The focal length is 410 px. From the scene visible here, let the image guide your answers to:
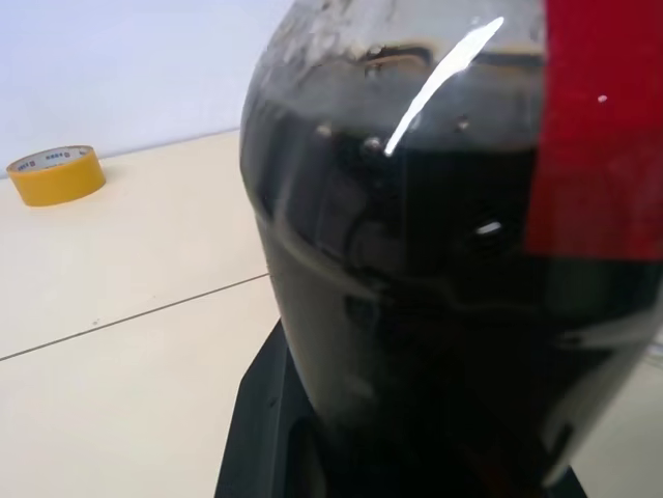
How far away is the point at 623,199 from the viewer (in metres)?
0.088

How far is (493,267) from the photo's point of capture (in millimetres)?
73

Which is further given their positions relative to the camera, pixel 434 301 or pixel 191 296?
pixel 191 296

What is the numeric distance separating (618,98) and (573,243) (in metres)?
0.044

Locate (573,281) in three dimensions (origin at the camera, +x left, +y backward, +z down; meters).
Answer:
(-0.049, -0.082, 0.006)

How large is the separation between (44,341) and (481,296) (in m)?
0.259

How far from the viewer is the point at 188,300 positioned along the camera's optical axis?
261 millimetres

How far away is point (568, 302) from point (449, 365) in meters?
0.033

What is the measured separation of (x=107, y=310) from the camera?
0.844ft

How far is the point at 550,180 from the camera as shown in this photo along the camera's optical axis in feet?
0.278

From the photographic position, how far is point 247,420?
0.061m

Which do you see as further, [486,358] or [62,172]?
[62,172]

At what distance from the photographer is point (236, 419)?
0.076 m

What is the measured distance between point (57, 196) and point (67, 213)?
3.1 cm

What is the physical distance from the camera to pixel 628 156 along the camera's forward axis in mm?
91

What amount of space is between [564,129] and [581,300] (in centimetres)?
3.9

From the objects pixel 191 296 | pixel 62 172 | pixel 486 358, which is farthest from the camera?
pixel 62 172

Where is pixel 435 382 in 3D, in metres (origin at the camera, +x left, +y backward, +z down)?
(-0.018, -0.068, 0.022)

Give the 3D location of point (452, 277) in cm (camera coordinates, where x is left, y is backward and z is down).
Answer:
(-2.2, -7.3, 0.5)

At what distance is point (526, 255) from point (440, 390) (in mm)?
30

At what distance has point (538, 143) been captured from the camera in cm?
8.9

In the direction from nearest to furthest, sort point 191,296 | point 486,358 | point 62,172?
point 486,358
point 191,296
point 62,172

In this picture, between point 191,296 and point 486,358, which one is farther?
point 191,296
